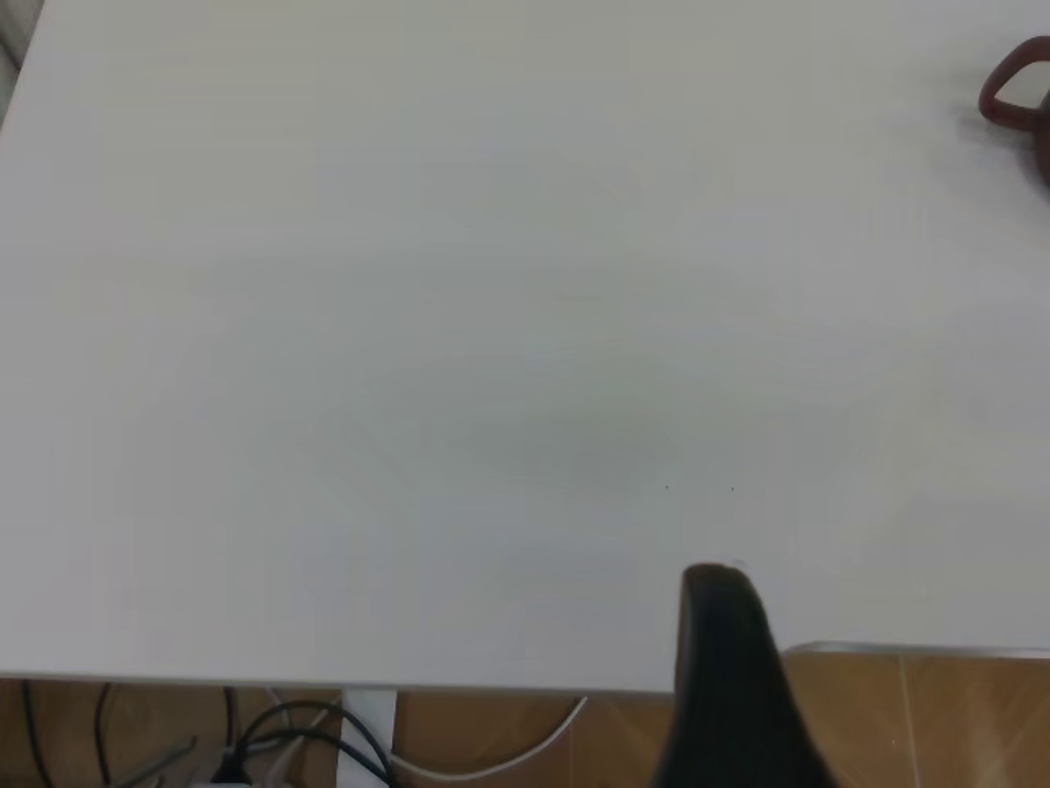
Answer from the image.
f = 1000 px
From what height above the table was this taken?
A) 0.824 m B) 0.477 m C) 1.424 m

B

